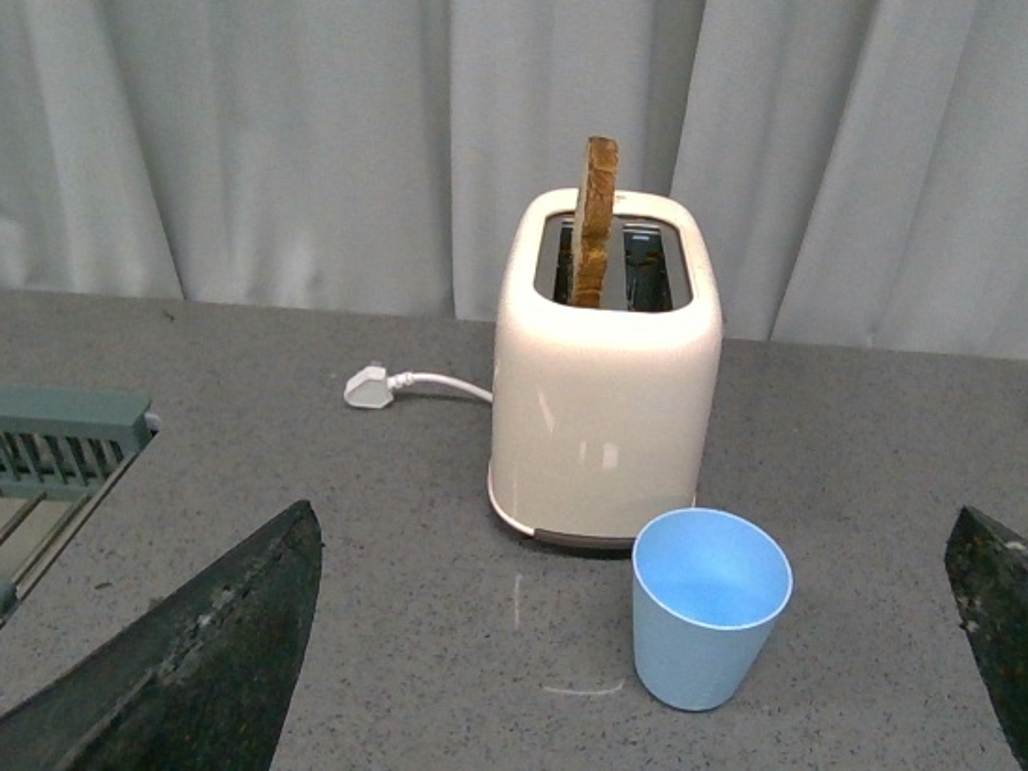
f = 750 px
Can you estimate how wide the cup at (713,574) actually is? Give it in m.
0.071 meters
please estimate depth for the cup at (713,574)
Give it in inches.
16.2 inches
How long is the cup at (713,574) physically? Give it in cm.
10.0 centimeters
